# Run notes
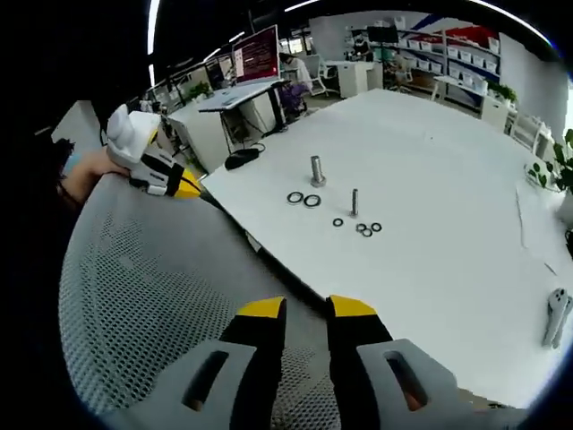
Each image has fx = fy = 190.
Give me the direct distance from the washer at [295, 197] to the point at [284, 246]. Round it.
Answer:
12 centimetres
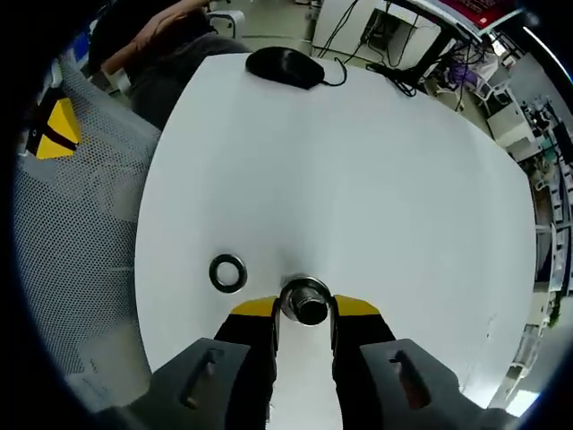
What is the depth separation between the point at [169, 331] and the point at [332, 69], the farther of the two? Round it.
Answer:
9 centimetres
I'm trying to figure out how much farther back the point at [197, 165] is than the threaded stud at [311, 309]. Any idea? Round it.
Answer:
8 centimetres
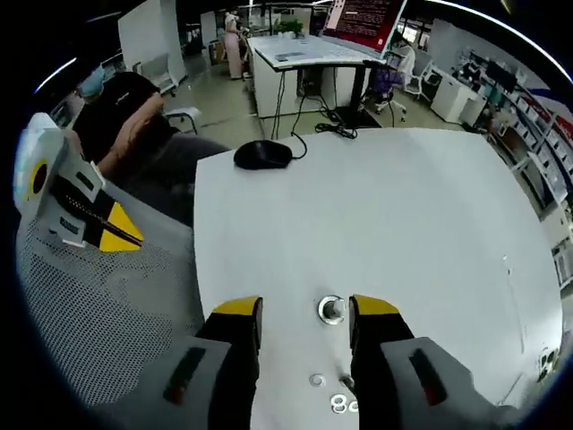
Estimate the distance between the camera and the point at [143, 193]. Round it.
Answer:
60 centimetres
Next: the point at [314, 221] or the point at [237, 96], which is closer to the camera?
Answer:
the point at [314, 221]
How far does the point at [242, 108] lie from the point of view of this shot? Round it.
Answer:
208 centimetres
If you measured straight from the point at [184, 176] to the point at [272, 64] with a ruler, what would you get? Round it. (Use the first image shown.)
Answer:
58 centimetres
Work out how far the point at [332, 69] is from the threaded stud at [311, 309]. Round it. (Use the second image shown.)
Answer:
31 centimetres
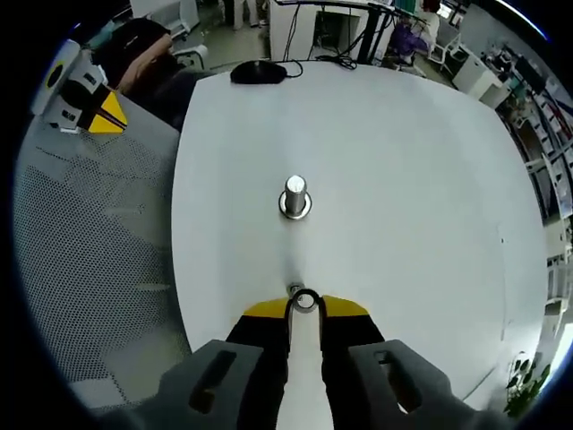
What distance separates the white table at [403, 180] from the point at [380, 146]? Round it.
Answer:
6 centimetres
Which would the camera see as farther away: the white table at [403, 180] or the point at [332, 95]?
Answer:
the point at [332, 95]
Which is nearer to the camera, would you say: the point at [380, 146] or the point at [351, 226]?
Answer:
the point at [351, 226]
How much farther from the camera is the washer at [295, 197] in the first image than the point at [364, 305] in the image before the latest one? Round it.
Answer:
31 centimetres
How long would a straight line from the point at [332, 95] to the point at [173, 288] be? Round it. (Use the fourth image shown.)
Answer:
40 centimetres
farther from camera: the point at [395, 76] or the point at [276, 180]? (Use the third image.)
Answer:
the point at [395, 76]
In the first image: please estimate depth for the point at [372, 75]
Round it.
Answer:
284 centimetres
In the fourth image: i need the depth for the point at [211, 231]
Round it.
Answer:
21 centimetres
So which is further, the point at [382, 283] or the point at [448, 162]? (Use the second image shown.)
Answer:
the point at [448, 162]
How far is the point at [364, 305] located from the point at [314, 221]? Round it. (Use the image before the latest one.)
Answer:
21 centimetres
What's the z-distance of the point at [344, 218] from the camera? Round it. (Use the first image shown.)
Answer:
33 centimetres
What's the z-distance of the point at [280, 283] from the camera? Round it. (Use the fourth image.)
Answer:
20 centimetres
